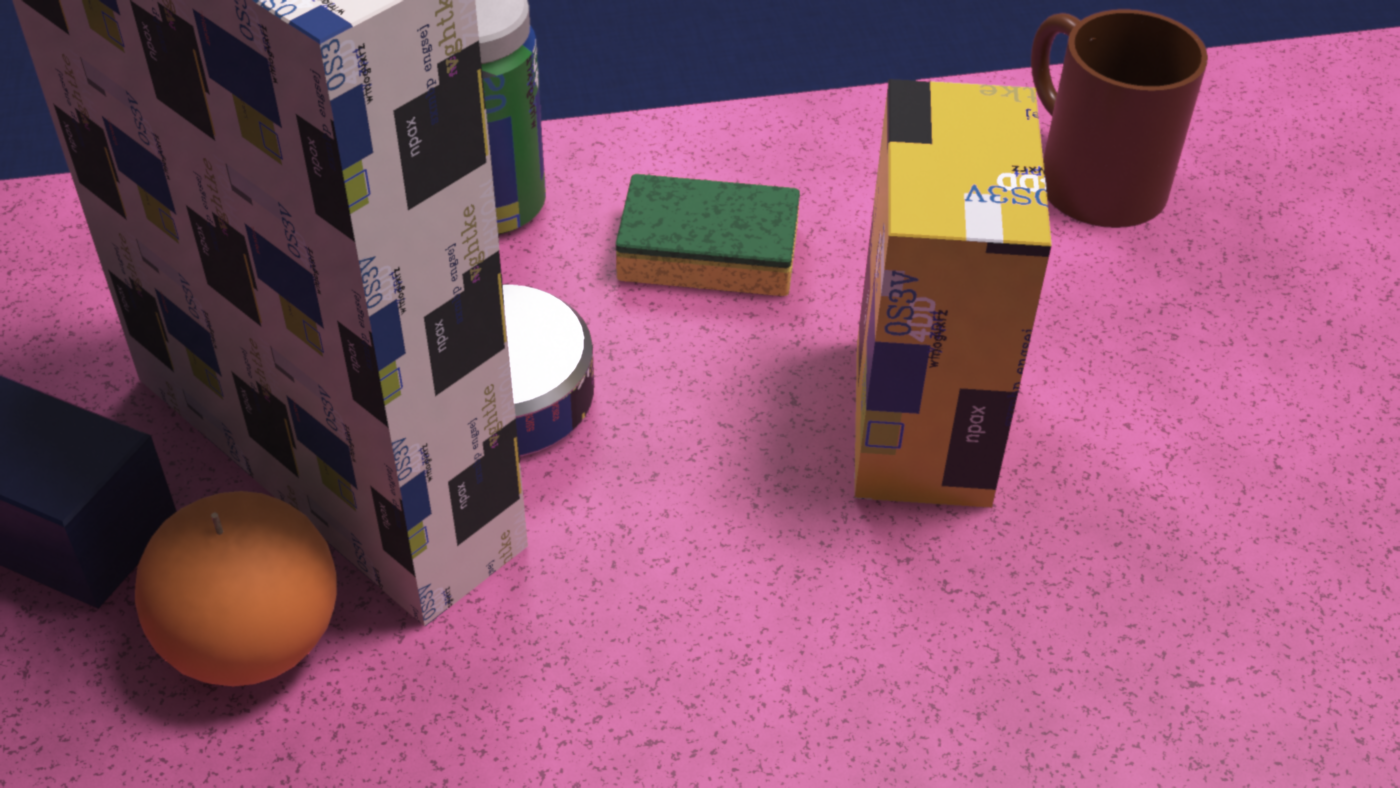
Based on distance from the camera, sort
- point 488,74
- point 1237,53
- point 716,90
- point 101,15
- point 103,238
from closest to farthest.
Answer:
point 101,15, point 103,238, point 488,74, point 1237,53, point 716,90

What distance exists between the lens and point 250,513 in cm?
63.7

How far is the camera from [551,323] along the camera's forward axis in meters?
0.759

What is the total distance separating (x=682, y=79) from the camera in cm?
214.1

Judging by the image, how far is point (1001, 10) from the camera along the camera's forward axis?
2260 mm

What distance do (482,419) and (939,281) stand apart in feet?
0.602

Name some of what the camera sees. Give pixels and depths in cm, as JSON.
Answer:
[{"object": "box", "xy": [948, 290], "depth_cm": 64.1}]

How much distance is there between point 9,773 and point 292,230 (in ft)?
0.818

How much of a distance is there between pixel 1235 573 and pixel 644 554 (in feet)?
0.832

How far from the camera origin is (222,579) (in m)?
0.618

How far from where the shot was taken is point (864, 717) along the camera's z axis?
0.659 metres

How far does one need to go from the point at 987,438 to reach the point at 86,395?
413 mm

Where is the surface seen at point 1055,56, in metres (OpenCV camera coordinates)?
(0.469, -0.445, 2.189)

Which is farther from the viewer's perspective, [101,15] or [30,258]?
[30,258]

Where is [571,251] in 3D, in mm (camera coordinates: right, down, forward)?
(-65, -73, 845)

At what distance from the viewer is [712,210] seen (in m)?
0.829

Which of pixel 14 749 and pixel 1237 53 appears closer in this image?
pixel 14 749

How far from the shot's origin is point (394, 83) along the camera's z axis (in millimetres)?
507
